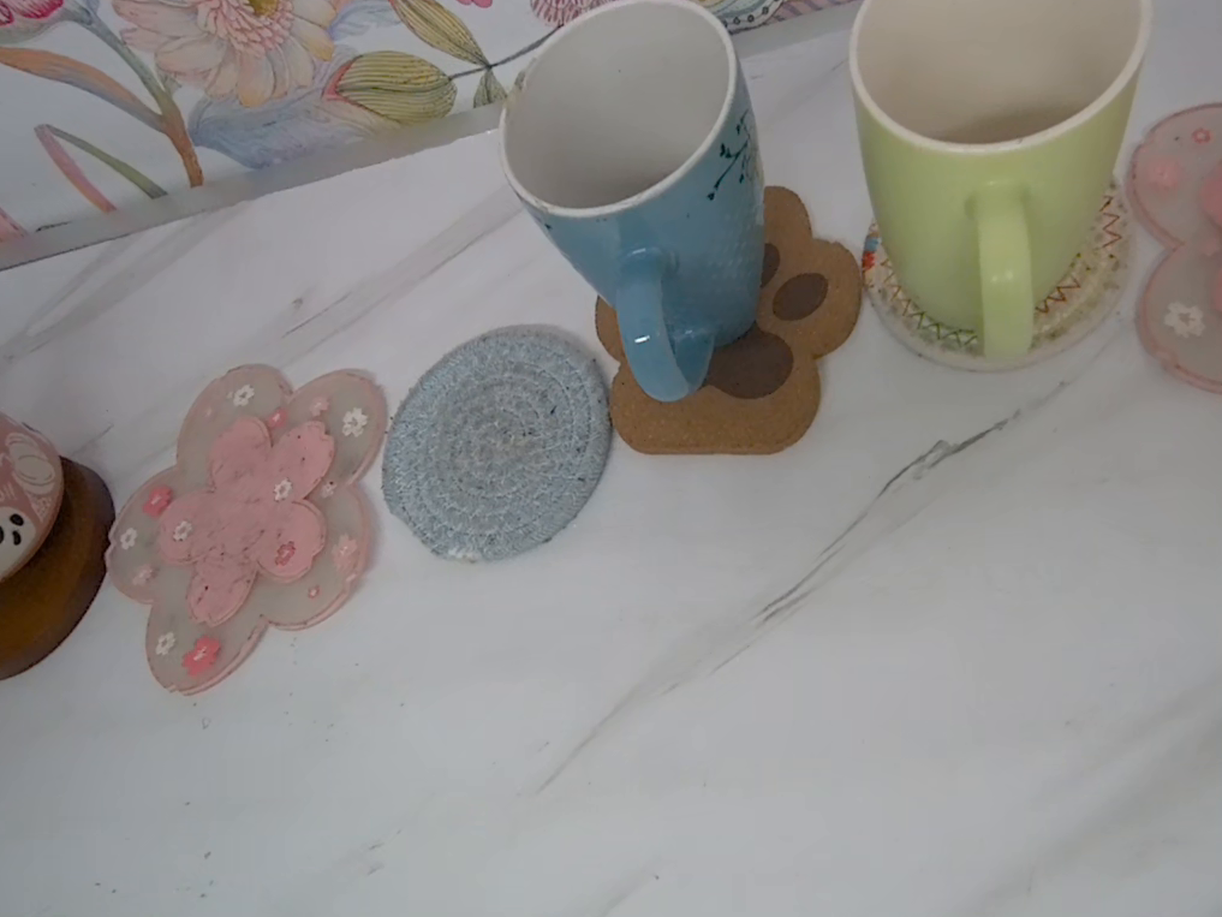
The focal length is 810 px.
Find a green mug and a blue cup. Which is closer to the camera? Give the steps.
Green mug: at (999, 33), depth ~ 26.3 cm
Blue cup: at (630, 158), depth ~ 29.8 cm
Depths: 26.3 < 29.8
Closer to the camera: green mug
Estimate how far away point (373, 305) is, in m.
0.409
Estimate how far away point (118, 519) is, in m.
0.403
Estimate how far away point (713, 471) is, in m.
0.330
